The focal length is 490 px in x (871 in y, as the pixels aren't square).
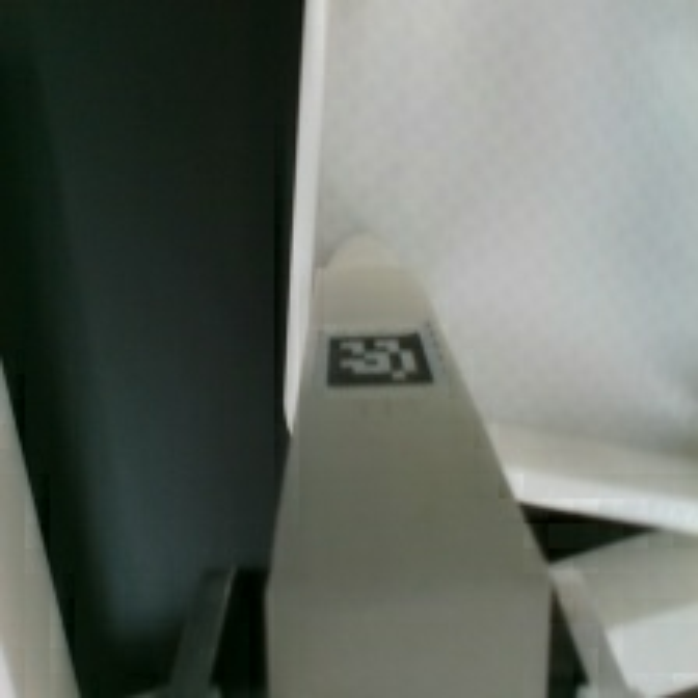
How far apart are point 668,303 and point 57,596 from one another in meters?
0.253

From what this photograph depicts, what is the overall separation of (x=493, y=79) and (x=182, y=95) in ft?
0.362

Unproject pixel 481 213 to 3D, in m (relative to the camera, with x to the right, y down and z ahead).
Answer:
(0.047, -0.027, 0.183)

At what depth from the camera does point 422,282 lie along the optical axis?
0.186 m

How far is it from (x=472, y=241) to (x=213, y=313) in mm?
99

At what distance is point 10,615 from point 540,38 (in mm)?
225

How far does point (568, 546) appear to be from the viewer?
20.5 cm

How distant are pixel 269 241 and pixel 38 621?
126mm

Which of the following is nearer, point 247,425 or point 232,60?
point 232,60

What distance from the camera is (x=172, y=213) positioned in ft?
0.594

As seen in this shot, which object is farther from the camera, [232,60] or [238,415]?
[238,415]

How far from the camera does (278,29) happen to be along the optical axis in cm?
17.2

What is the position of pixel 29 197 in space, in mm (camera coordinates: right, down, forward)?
(-118, -30, 180)

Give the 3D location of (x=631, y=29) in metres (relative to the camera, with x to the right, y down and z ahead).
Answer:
(0.097, -0.062, 0.173)

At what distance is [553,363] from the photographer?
19.2 centimetres

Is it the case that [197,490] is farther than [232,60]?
Yes

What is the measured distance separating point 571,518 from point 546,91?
0.320 feet

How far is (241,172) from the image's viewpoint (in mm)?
179

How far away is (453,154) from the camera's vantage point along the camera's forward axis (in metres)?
0.179

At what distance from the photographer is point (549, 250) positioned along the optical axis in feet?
0.608

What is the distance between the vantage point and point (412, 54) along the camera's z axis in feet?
0.568
